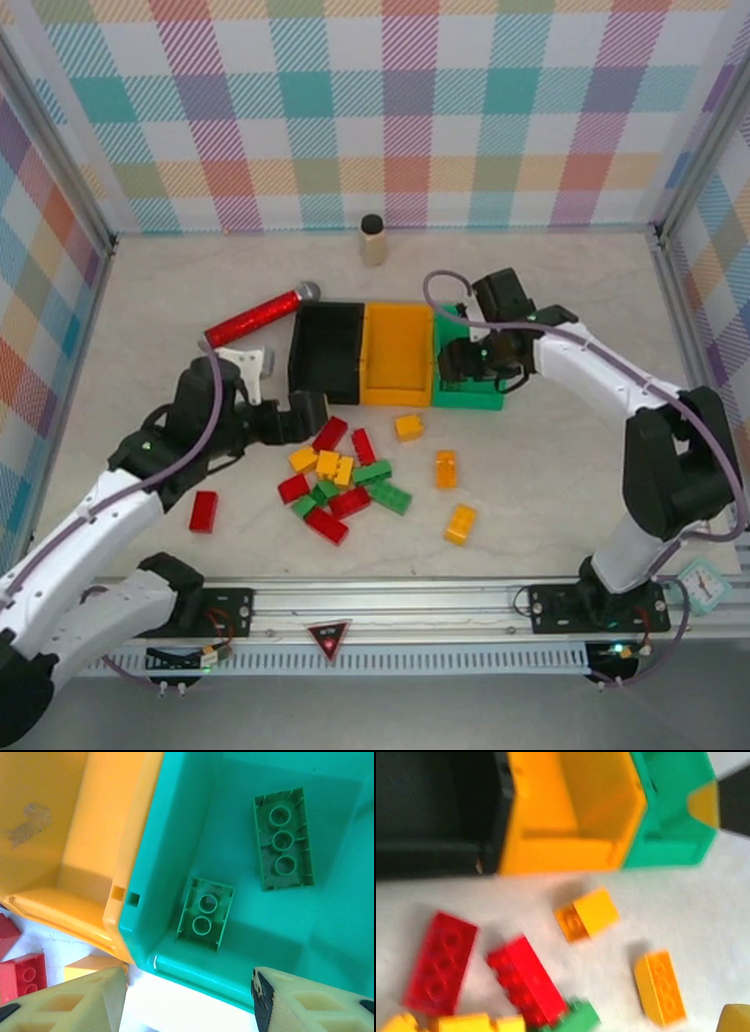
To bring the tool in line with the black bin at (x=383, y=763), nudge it left.
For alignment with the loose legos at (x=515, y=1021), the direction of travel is left.
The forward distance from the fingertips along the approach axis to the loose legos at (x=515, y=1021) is 0.110 m.
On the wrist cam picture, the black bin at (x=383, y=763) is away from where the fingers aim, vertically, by 0.034 m up.
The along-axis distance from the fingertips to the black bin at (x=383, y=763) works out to 0.226 m.
